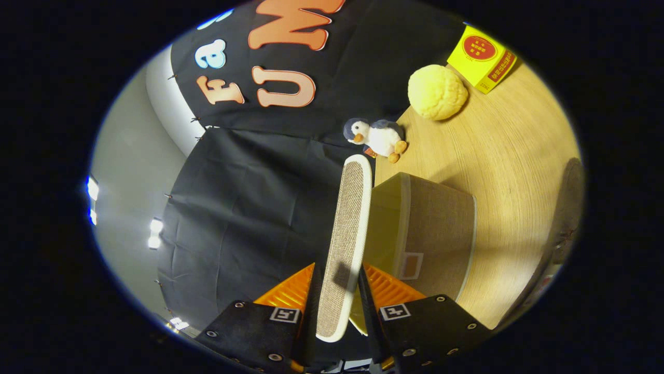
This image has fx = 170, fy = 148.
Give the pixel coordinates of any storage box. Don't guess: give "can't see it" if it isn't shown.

(436, 239)

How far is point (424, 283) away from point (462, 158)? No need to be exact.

11 in or so.

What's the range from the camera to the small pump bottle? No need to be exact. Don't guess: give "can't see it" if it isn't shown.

can't see it

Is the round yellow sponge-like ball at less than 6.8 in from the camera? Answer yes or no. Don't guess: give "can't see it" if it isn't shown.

No

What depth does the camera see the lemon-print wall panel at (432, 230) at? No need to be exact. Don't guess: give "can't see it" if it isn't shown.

can't see it

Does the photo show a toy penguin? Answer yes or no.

Yes

